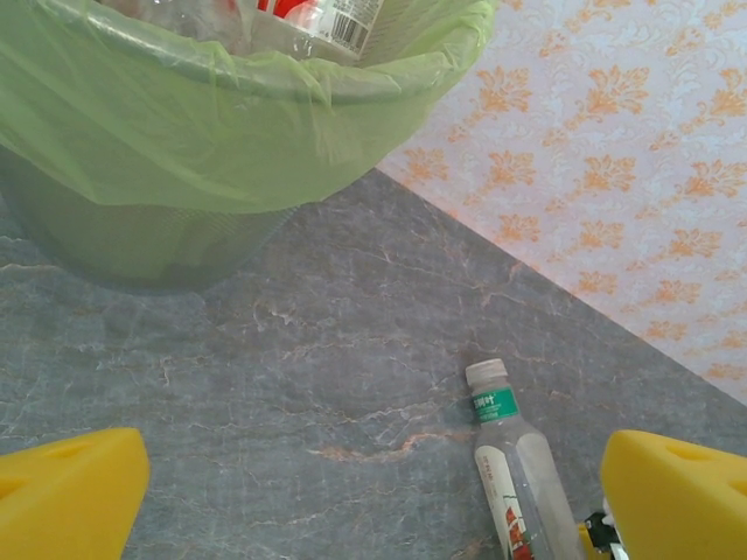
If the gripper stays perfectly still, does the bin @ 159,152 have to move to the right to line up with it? Yes
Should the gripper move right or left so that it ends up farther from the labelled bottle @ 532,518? Left
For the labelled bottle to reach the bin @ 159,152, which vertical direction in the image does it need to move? Up
